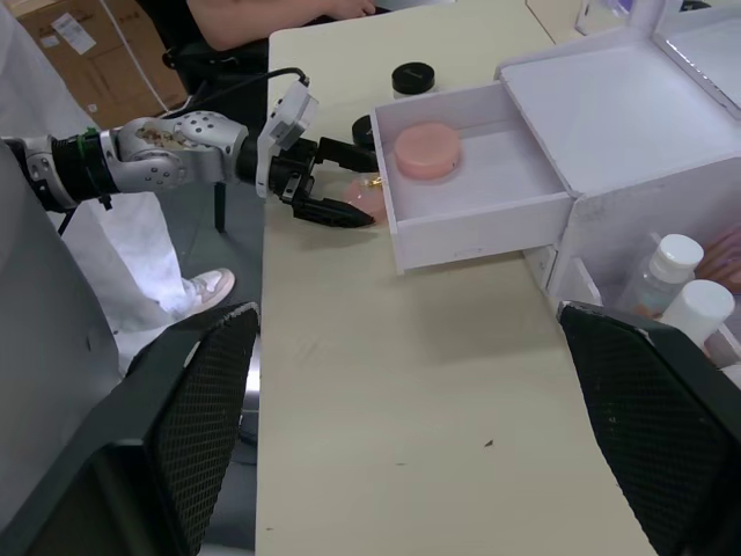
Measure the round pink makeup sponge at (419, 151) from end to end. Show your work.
Real span ≈ 5.2 cm
Edges: (395, 151), (460, 151)
Span in the image = 460 - 395 = 65 px
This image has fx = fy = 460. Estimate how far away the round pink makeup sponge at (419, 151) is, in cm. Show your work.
Distance = focal length * real span / span in the image = 460 * 5.2 / 65 = 36.8 cm
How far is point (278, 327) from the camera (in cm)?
38.0
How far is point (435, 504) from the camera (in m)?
0.293
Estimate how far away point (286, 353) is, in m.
0.366
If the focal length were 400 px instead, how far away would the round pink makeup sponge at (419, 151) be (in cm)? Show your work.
Distance = focal length * real span / span in the image = 400 * 5.2 / 65 = 32.0 cm
